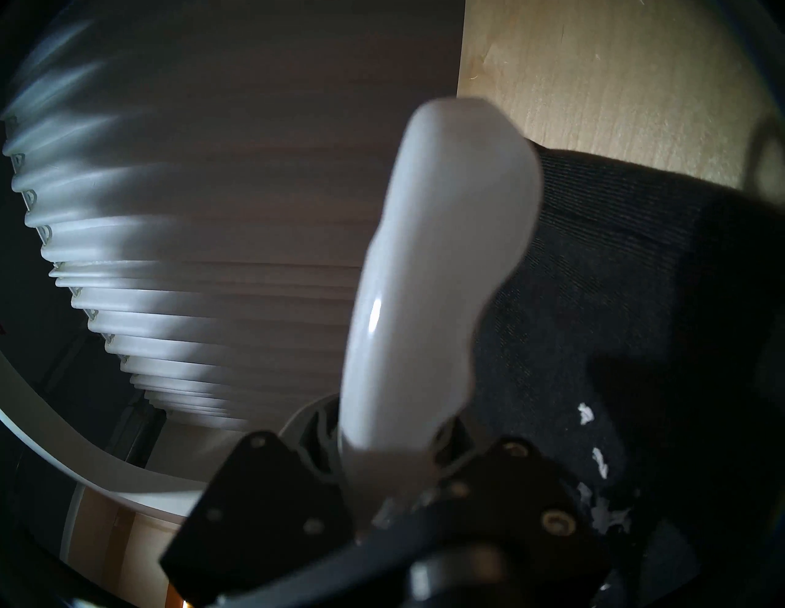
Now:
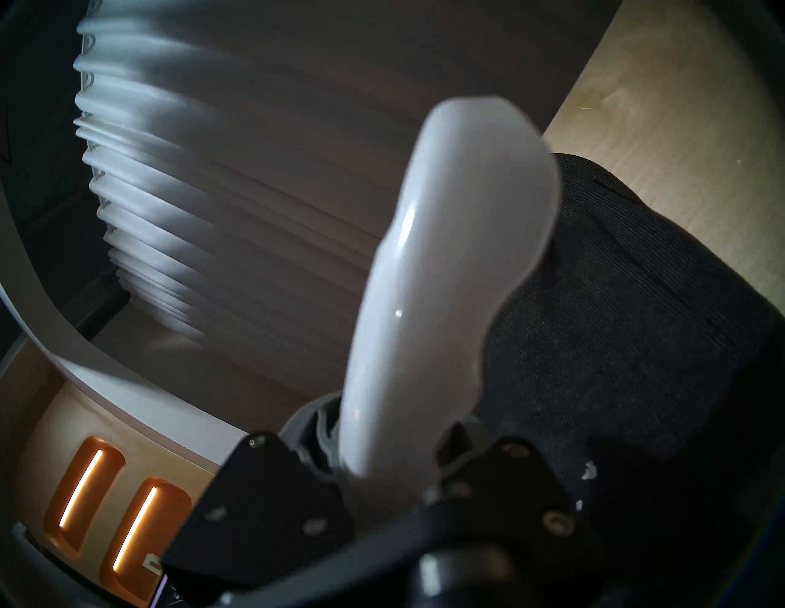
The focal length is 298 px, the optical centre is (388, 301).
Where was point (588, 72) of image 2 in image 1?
[466, 43]
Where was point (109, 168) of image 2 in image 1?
[100, 304]
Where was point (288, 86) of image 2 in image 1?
[228, 169]
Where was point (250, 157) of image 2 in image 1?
[222, 244]
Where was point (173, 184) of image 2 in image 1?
[164, 296]
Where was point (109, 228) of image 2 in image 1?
[122, 358]
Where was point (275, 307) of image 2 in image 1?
[299, 369]
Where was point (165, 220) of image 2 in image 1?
[170, 331]
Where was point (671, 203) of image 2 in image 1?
[558, 129]
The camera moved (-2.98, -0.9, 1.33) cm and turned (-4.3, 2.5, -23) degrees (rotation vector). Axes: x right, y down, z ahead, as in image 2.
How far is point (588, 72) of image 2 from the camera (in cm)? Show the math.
Same point in image 1: (466, 43)
Lens distortion: too large to triangulate
Depth ≈ 26.1 cm
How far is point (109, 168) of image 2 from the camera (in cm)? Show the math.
Same point in image 1: (100, 304)
Lens distortion: too large to triangulate
Depth ≈ 140.0 cm
